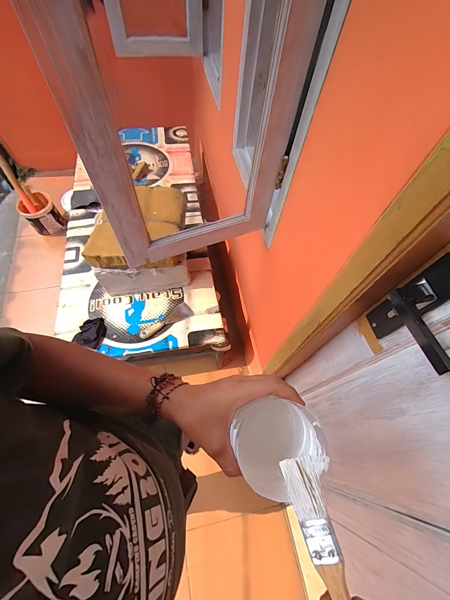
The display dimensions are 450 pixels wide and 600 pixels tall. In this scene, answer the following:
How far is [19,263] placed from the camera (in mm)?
1557

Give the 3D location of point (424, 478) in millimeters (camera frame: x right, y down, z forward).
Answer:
(333, 297, 446)

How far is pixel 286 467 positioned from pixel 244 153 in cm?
101.6

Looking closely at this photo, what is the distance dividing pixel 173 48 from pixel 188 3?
0.216m

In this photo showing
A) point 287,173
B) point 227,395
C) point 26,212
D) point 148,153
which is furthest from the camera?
point 26,212

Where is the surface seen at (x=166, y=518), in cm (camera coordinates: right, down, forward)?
(-6.3, 23.6, 28.8)

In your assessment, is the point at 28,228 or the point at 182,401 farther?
the point at 28,228

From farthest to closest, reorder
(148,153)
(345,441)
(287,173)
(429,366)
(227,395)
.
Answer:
(148,153)
(345,441)
(287,173)
(429,366)
(227,395)

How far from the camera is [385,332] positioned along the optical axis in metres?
0.477

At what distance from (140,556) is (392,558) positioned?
2.009 ft

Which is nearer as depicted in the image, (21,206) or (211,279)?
(211,279)

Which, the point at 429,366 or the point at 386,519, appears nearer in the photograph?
the point at 429,366

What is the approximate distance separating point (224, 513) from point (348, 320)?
0.980 m

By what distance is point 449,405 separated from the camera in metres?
0.384

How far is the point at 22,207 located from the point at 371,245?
6.283 feet

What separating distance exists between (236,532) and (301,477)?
1089 mm

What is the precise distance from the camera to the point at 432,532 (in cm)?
44.4

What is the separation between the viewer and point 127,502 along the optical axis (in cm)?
25.0

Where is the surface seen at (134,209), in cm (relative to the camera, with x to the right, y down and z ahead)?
(-18.6, -18.5, 54.7)

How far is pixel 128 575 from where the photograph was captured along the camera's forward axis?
0.728ft

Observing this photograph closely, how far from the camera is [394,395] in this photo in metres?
0.486

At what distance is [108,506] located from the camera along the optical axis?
0.234 metres

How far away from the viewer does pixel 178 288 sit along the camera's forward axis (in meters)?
1.049
